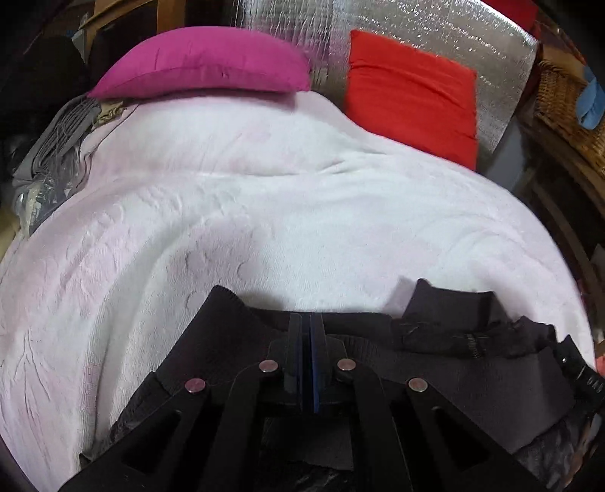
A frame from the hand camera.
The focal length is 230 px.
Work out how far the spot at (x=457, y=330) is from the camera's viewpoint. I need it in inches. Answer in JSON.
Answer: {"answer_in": 6.0}
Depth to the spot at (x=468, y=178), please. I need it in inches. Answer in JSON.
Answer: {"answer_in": 15.2}
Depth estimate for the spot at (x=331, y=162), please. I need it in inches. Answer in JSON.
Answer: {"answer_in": 12.5}
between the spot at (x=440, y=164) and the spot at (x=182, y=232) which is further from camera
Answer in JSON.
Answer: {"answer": "spot at (x=440, y=164)"}
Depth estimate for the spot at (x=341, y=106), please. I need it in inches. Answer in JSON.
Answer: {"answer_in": 19.1}
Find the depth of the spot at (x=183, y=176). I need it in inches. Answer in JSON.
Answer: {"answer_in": 11.1}
